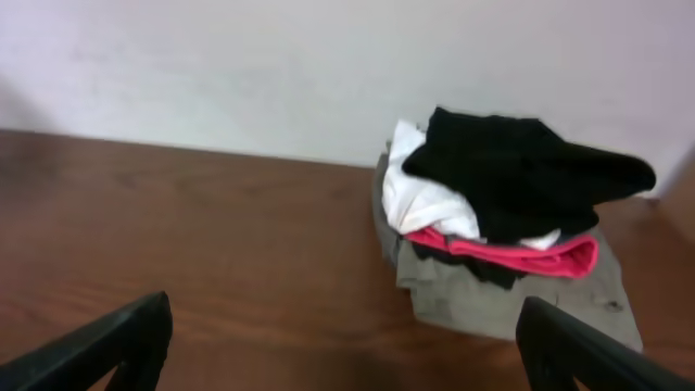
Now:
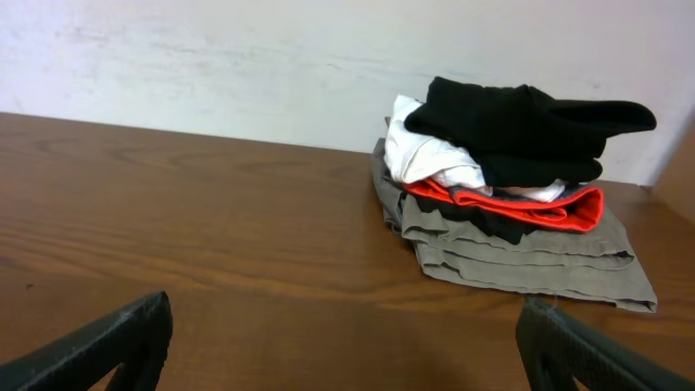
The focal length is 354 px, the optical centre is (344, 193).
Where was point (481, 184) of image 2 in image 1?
[476, 234]
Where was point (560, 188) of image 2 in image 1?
[556, 235]
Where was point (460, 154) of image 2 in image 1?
[456, 203]
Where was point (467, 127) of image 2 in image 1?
[464, 177]
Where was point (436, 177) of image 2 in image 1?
[431, 226]
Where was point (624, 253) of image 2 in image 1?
[615, 303]
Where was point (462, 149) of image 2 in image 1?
[458, 196]
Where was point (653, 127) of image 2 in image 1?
[652, 187]
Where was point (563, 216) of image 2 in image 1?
[556, 263]
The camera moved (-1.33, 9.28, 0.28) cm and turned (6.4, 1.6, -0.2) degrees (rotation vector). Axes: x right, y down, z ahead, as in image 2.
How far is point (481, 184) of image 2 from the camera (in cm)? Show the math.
Same point in image 1: (476, 234)
Lens distortion: small
Without the rotation = (476, 234) rotated by (-6.4, -1.6, 0.2) degrees = (467, 275)
Parallax in y = 275 - 184 = 91 px
Pixels from centre = 275 - 193 = 82 px
Depth = (focal length * move down - pixels from centre * move ahead) / parallax = (354 * 9.28 - 82 * 0.28) / 91 = (3285.12 - 22.96) / 91 = 3262.16 / 91 = 35.8 cm
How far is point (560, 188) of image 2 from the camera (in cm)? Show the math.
Same point in image 1: (556, 235)
Lens distortion: small
Without the rotation = (556, 235) rotated by (-6.4, -1.6, 0.2) degrees = (547, 276)
Parallax in y = 276 - 188 = 88 px
Pixels from centre = 276 - 193 = 83 px
Depth = (focal length * move down - pixels from centre * move ahead) / parallax = (354 * 9.28 - 83 * 0.28) / 88 = (3285.12 - 23.24) / 88 = 3261.88 / 88 = 37.1 cm
